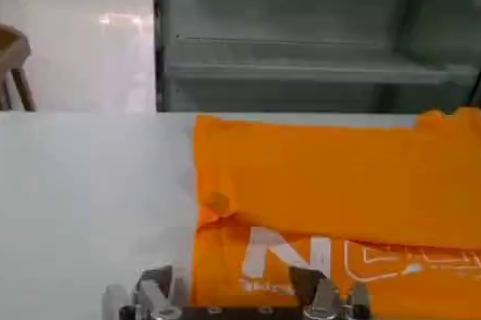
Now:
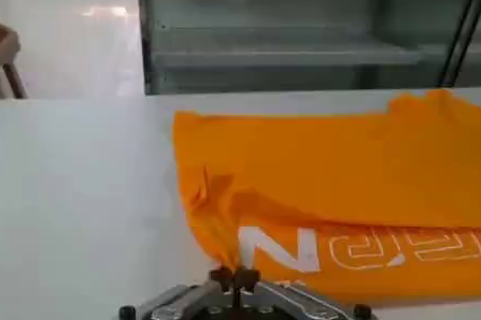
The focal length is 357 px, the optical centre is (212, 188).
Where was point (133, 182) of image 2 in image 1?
[138, 220]
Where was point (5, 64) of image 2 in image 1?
[14, 69]
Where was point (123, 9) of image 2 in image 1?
[138, 17]
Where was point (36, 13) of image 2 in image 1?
[49, 18]
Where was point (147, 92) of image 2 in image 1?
[159, 104]
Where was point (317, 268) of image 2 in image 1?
out of view
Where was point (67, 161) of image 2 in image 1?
[61, 189]
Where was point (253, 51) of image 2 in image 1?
[271, 64]
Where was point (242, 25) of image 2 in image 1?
[260, 37]
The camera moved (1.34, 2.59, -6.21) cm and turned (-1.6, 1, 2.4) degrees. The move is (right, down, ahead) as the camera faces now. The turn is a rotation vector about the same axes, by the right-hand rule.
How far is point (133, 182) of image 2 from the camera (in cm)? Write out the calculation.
In image 1: (138, 220)
Lens distortion: small
Without the rotation = (138, 220) rotated by (1.6, -1, -2.4) degrees = (133, 213)
Parallax in y = 213 - 182 = 31 px
Pixels from centre = 213 - 188 = 25 px
Depth = (focal length × move down - pixels from centre × move ahead) / parallax = (357 × 2.59 - 25 × (-6.21)) / 31 = (924.63 - (-155.25)) / 31 = 1079.88 / 31 = 34.8 cm
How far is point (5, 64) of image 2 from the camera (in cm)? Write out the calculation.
In image 1: (14, 69)
Lens distortion: small
Without the rotation = (14, 69) rotated by (1.6, -1, -2.4) degrees = (-1, 65)
Parallax in x = -1 - 5 = -6 px, too small to triangulate
Depth ≈ 117.8 cm
